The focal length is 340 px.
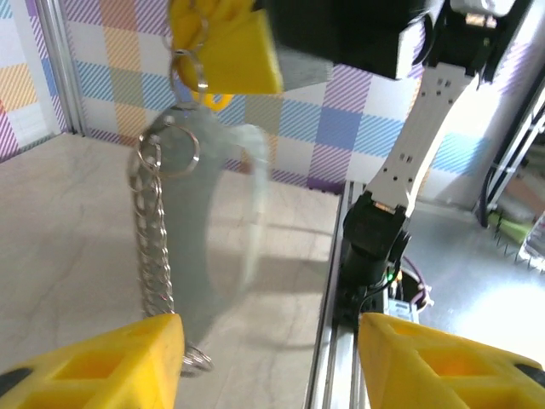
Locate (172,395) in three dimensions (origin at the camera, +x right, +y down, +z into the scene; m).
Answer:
(-0.025, 0.049, 0.085)

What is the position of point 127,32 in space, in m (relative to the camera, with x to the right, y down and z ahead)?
(-0.319, -0.393, 0.754)

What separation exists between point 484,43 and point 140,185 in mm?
426

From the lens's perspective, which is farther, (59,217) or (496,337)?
(59,217)

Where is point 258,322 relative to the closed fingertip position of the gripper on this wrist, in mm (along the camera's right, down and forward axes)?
(-13, 123, 359)

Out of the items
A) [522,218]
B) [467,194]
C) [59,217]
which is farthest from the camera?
[467,194]

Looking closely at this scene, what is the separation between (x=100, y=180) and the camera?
68.8 centimetres

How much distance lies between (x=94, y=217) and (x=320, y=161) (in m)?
0.495

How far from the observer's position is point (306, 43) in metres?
0.136

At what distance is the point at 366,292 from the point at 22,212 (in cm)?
59.4

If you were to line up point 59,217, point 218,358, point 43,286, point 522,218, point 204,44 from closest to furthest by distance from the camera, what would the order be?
point 204,44
point 218,358
point 43,286
point 59,217
point 522,218

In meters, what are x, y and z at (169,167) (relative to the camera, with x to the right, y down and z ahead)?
(-0.039, -0.015, 0.131)

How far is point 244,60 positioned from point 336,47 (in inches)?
1.98

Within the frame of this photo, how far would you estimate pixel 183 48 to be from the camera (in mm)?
127

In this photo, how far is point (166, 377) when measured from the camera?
0.265 feet

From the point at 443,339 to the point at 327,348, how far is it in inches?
15.37

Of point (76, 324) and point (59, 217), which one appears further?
point (59, 217)

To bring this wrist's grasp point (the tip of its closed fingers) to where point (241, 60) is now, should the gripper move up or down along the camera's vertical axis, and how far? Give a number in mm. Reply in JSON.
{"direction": "up", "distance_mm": 91}

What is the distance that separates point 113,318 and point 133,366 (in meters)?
0.422

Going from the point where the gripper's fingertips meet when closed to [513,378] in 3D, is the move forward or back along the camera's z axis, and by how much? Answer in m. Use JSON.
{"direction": "back", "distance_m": 0.033}

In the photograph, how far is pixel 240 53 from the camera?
0.125 m

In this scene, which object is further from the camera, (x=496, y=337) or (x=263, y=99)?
(x=263, y=99)

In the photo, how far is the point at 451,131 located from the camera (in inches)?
26.76

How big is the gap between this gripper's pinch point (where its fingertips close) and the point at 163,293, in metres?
0.079

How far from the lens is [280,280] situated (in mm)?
518

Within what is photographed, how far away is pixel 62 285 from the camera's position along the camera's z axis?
0.464 meters

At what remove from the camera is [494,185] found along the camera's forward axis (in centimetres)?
68.0
